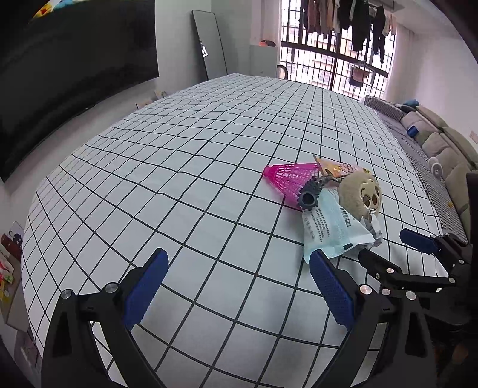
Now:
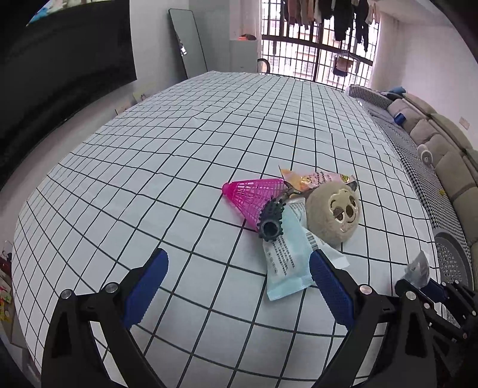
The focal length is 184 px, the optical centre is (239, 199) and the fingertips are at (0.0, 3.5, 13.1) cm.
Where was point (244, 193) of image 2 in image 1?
[285, 174]
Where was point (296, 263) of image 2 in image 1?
[331, 232]
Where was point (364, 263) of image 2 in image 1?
[385, 243]
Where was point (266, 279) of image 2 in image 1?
[302, 246]
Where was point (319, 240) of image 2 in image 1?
[350, 216]
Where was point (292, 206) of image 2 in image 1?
[327, 189]
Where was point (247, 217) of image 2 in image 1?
[288, 194]
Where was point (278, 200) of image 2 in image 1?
[318, 180]
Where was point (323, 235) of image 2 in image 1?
[353, 214]
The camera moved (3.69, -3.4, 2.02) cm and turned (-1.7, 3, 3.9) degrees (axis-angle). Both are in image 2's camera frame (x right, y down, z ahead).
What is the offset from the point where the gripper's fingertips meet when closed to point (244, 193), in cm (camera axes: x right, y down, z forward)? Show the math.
Match in image 1: (285, 174)
Lens distortion: too large to triangulate
Estimated depth ≈ 20.1 cm
Right of the camera = (x − centre x) × depth ÷ focal length = (244 − 239) × 20.1 ÷ 184 = 0.5 cm
Down from the camera = (y − centre y) × depth ÷ focal length = (193 − 199) × 20.1 ÷ 184 = -0.7 cm
From the fingertips = (right, down, depth) − fingertips = (0.5, -0.7, 20.1) − (0.0, 3.5, 13.1) = (0.5, -4.2, 7.0) cm
If I closed now, would that point be between the fingertips? no
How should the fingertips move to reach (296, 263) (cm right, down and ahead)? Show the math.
Match in image 1: (331, 232)
Lens distortion: too large to triangulate
Estimated depth ≈ 13.6 cm
Right of the camera ≈ 4.6 cm
Down from the camera ≈ 5.2 cm
From the fingertips = (right, down, depth) − fingertips = (4.6, 5.2, 13.6) − (0.0, 3.5, 13.1) = (4.6, 1.7, 0.5) cm
If I closed now, would that point be between the fingertips? maybe
